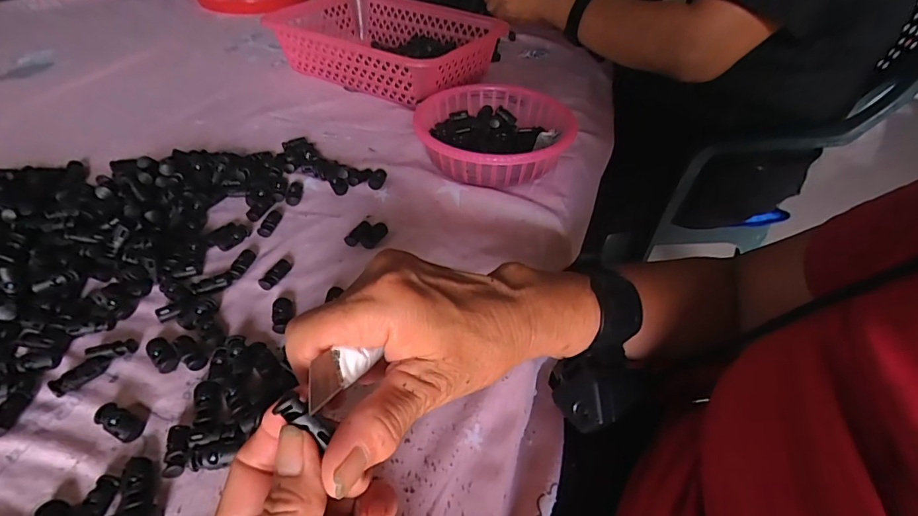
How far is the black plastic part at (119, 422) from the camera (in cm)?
27.1
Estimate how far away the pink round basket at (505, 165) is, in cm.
50.0
